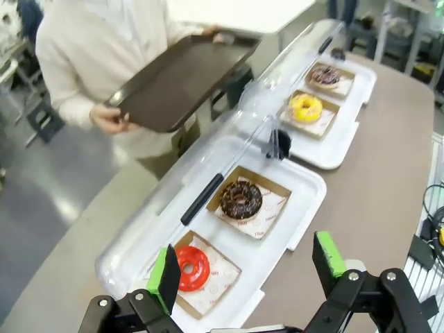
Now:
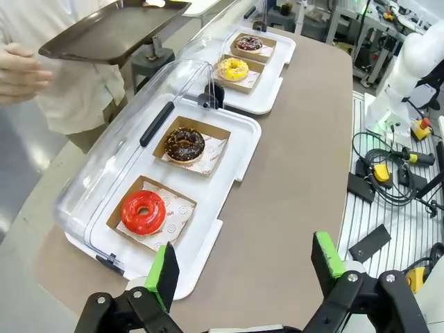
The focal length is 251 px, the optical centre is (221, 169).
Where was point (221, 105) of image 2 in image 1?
[287, 155]
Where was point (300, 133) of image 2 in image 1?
[369, 195]
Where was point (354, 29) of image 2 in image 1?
[436, 49]
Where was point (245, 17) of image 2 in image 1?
[319, 52]
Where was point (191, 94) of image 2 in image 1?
[258, 139]
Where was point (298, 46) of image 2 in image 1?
[378, 80]
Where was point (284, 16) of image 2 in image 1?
[366, 30]
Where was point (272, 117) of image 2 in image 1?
[341, 172]
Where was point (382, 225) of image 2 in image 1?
[434, 296]
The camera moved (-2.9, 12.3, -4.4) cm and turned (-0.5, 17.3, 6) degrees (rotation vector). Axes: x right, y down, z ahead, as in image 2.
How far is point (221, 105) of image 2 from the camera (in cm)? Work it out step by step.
Match in image 1: (287, 155)
Lens distortion: small
With the camera's turn undone = (287, 155) rotated by (0.5, -17.3, -6) degrees = (208, 151)
Shift in y = 151 − 105 = 46 px
Pixels from centre = 151 − 169 = -18 px
Depth = (focal length × move down − pixels from centre × move ahead) / shift = (251 × 12.3 − (-18) × (-4.4)) / 46 = (3087.3 − 79.2) / 46 = 3008.1 / 46 = 65.4 cm
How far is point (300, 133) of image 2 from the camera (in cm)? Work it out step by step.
Match in image 1: (369, 195)
Lens distortion: too large to triangulate
Estimated depth ≈ 63.8 cm
